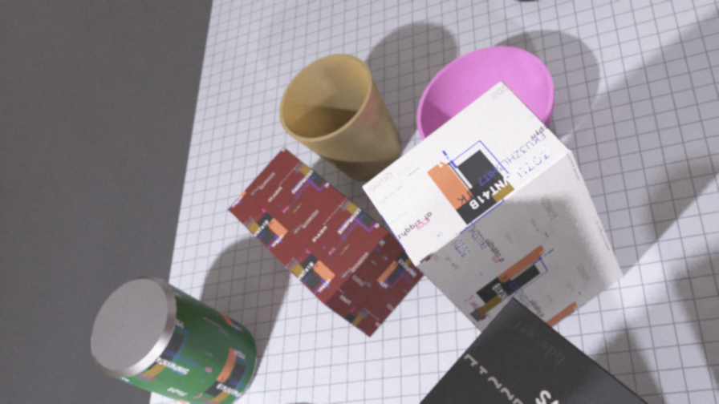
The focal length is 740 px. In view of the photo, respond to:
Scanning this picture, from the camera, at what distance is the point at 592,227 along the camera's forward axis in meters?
0.42

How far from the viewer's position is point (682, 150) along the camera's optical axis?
511mm

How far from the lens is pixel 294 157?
0.57 m

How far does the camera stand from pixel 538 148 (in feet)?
1.20

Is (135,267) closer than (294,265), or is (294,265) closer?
(294,265)

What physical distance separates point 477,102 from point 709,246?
0.648ft

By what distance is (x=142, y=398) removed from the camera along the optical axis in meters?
1.39

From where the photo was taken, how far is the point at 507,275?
1.365 ft

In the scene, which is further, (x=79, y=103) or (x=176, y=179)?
(x=79, y=103)

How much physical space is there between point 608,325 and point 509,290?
9.4 cm

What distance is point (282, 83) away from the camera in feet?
2.36

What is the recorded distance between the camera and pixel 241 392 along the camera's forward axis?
57.3 centimetres

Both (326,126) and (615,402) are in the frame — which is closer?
(615,402)

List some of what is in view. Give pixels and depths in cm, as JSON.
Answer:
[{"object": "cup", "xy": [331, 107], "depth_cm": 61.8}, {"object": "can", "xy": [172, 344], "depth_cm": 50.0}, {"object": "box", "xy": [497, 214], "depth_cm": 36.8}]

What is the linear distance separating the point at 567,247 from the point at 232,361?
26.8cm

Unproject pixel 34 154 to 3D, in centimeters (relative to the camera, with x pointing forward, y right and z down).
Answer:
(191.1, -83.8, -12.3)

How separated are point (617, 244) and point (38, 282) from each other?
1490mm

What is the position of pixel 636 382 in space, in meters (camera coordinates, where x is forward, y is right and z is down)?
(0.456, 0.171, 0.112)
